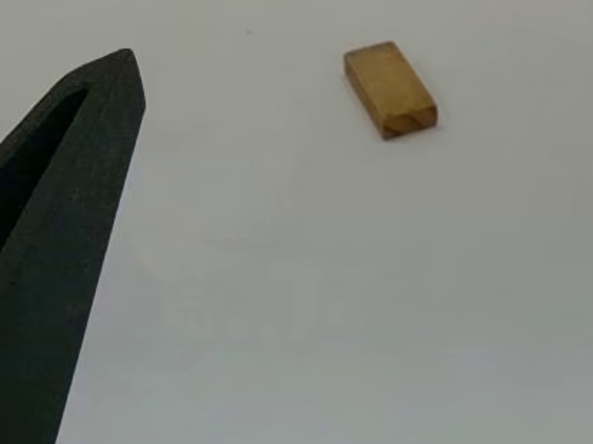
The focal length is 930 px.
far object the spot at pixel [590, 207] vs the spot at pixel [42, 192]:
the spot at pixel [590, 207]
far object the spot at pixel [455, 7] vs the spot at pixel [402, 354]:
the spot at pixel [455, 7]
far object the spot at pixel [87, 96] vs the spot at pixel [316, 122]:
the spot at pixel [316, 122]
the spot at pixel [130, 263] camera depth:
41 cm
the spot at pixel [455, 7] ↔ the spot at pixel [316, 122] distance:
13 cm
